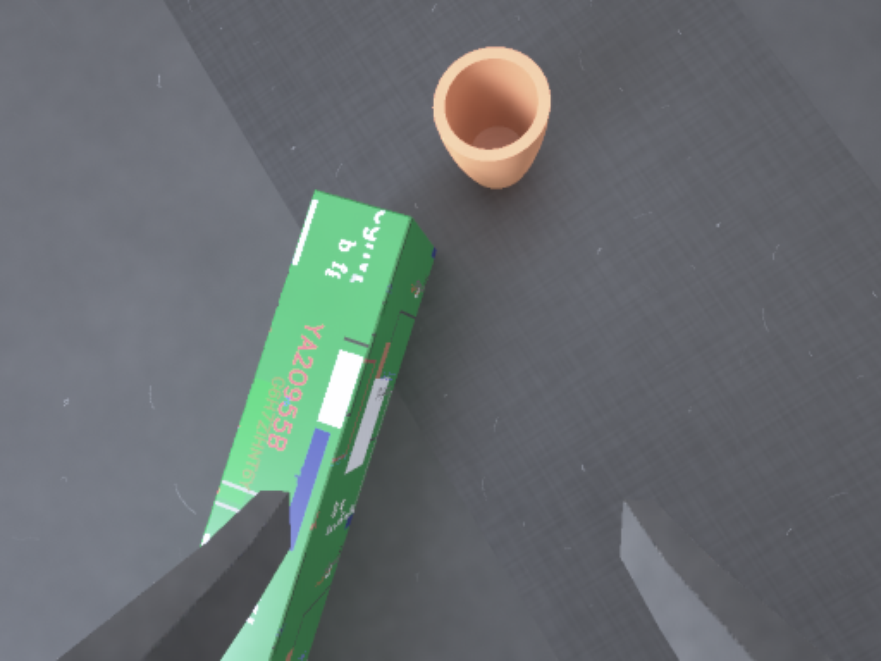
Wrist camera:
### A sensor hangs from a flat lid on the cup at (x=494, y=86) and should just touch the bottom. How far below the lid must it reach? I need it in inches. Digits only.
2

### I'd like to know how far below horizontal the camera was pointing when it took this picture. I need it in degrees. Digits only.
81

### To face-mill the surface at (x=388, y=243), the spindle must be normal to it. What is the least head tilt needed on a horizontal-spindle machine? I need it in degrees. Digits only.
90

